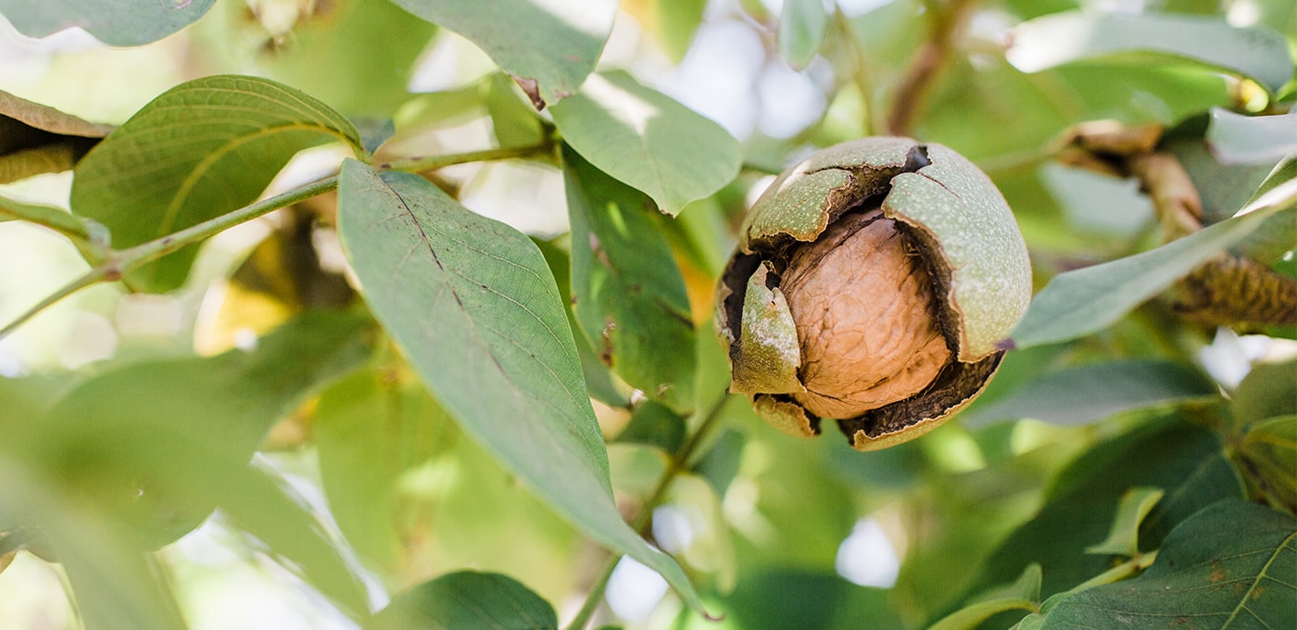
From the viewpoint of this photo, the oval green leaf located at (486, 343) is 18 cm away.
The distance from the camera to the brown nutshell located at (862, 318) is 21 cm.
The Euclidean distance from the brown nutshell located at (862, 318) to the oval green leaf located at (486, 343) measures 7 cm.
